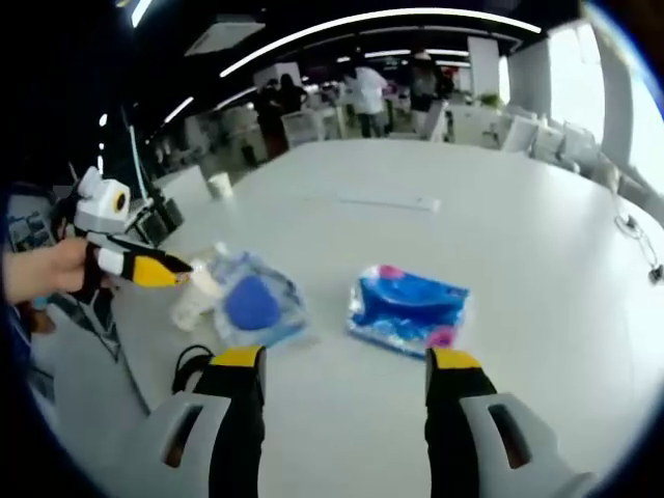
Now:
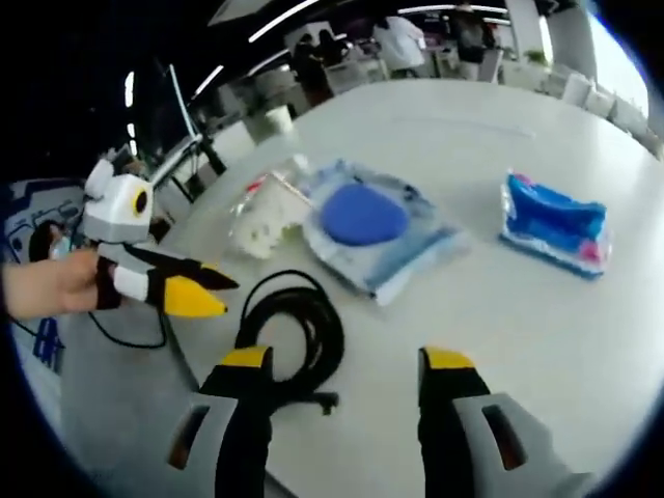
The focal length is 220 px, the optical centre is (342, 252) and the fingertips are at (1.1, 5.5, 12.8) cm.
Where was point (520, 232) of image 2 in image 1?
[366, 327]
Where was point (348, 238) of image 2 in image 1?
[238, 324]
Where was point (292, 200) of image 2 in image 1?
[209, 287]
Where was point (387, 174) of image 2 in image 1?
[276, 271]
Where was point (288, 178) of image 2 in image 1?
[209, 267]
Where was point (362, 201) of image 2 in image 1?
[254, 293]
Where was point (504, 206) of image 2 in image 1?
[351, 305]
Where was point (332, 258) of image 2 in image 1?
[227, 338]
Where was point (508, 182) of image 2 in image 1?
[360, 283]
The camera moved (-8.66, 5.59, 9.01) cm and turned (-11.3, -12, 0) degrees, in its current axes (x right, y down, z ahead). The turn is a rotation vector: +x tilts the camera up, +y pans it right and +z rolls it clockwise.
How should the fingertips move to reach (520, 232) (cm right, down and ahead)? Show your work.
Same point in image 1: (366, 327)
Lens distortion: too large to triangulate
Depth ≈ 15.4 cm
Right of the camera ≈ 16.5 cm
Down from the camera ≈ -1.9 cm
From the fingertips = (right, down, depth) − fingertips = (16.5, -1.9, 15.4) − (1.1, 5.5, 12.8) = (15.4, -7.4, 2.6) cm
Would the fingertips close on that exact spot? no
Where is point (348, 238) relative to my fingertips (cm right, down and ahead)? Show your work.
Same point in image 1: (238, 324)
Lens distortion: too large to triangulate
Depth ≈ 21.2 cm
Right of the camera = (x − centre x) × depth ÷ focal length = (348 − 342) × 21.2 ÷ 220 = 0.6 cm
Down from the camera = (y − centre y) × depth ÷ focal length = (238 − 252) × 21.2 ÷ 220 = -1.3 cm
From the fingertips = (right, down, depth) − fingertips = (0.6, -1.3, 21.2) − (1.1, 5.5, 12.8) = (-0.5, -6.8, 8.4) cm
Would the fingertips close on that exact spot? no
